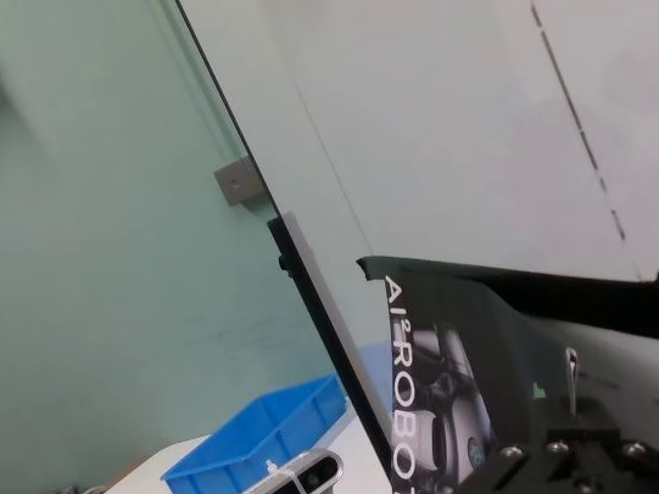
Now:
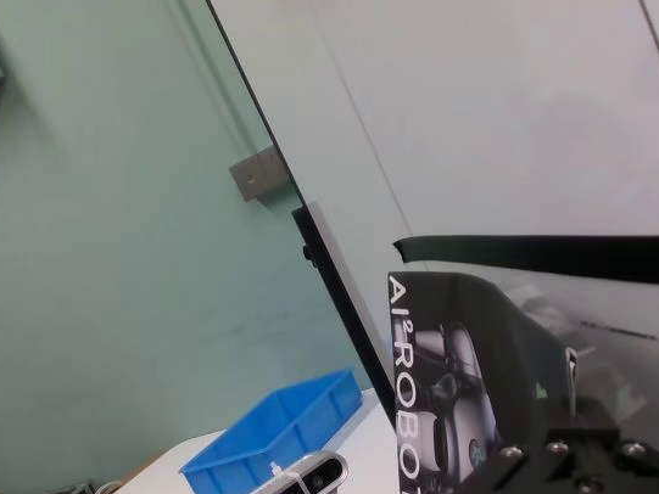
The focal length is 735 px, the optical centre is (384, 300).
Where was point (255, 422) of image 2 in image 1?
[238, 428]
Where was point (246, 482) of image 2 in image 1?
[228, 489]
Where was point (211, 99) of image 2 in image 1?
[195, 104]
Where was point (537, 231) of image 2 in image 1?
[479, 262]
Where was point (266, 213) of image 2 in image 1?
[250, 218]
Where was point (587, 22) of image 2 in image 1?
[509, 66]
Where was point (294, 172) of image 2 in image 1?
[268, 183]
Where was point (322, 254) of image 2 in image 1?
[296, 265]
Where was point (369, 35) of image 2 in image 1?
[323, 59]
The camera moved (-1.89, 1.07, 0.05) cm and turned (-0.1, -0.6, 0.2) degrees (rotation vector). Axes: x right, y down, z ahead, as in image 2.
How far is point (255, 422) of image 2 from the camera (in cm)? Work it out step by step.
Same point in image 1: (238, 428)
Lens distortion: small
With the camera's turn undone = (238, 428) rotated by (0.1, 0.6, -0.2) degrees = (246, 427)
Disparity in x = 246 - 255 = -9 px, too small to triangulate
Depth: about 163.5 cm
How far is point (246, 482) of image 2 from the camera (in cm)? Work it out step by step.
Same point in image 1: (228, 489)
Lens distortion: small
With the camera's turn undone = (228, 489) rotated by (0.1, 0.6, -0.2) degrees = (237, 488)
Disparity in x = 237 - 246 = -9 px, too small to triangulate
Depth: about 137.3 cm
